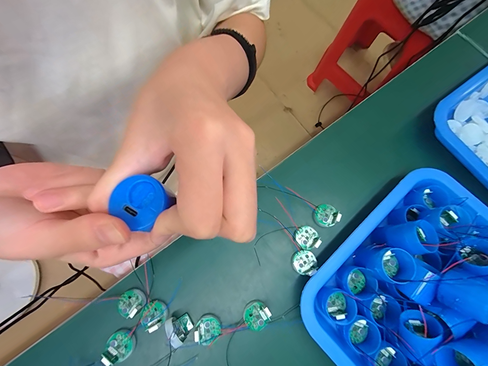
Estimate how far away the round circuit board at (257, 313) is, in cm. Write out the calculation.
Endpoints: (257, 300), (257, 330)
Real size: about 3.1 cm
Apparent size = 330 - 300 = 30 px
Focal length: about 240 px
Distance from the camera = focal length * real size / apparent size = 240 * 3.1 / 30 = 24.8 cm
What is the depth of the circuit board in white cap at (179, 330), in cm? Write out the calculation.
Endpoints: (170, 317), (182, 345)
Real size: about 2.9 cm
Apparent size = sqrt((182 - 170)^2 + (345 - 317)^2) = 30 px
Distance from the camera = focal length * real size / apparent size = 240 * 2.9 / 30 = 23.2 cm
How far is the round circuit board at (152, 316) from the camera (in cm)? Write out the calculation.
Endpoints: (165, 303), (142, 326)
Real size: about 3.1 cm
Apparent size = sqrt((165 - 142)^2 + (326 - 303)^2) = 33 px
Distance from the camera = focal length * real size / apparent size = 240 * 3.1 / 33 = 22.5 cm
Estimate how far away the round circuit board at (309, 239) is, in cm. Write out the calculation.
Endpoints: (294, 238), (320, 238)
Real size: about 2.8 cm
Apparent size = 320 - 294 = 26 px
Distance from the camera = focal length * real size / apparent size = 240 * 2.8 / 26 = 25.8 cm
